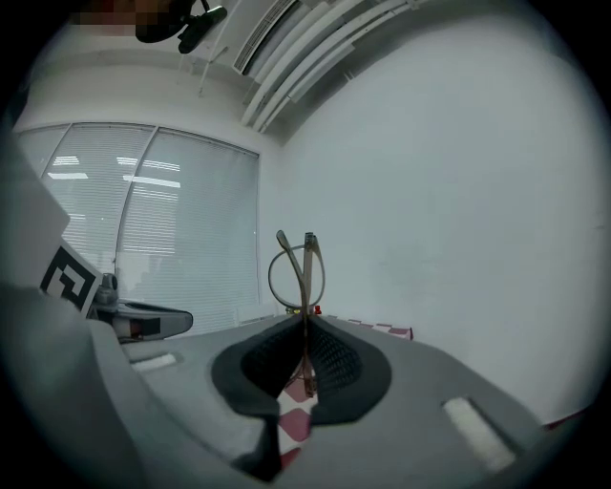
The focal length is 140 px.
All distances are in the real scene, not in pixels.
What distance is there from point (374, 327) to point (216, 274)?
108.0cm

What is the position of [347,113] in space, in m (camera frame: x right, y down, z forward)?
(0.312, -1.002, 0.858)

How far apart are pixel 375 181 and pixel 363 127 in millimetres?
432

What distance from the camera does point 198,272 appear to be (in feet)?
2.87

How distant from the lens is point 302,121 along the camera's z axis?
1.29 meters

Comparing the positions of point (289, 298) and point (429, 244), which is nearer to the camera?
point (429, 244)

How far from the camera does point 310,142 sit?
3.820ft

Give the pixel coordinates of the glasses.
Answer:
[298, 272]

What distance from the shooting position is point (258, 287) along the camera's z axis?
45.20 inches

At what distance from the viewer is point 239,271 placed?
1.08 m

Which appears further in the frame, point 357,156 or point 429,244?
point 357,156

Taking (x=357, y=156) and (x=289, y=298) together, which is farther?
(x=289, y=298)

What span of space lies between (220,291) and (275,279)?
1.561 feet

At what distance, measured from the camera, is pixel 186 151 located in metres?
0.89

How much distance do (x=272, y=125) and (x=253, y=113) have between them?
0.44m

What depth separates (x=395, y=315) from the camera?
1.978 feet

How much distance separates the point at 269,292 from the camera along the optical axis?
46.88 inches

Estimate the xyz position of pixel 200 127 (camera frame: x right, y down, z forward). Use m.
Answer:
(-1.019, -1.109, 0.956)
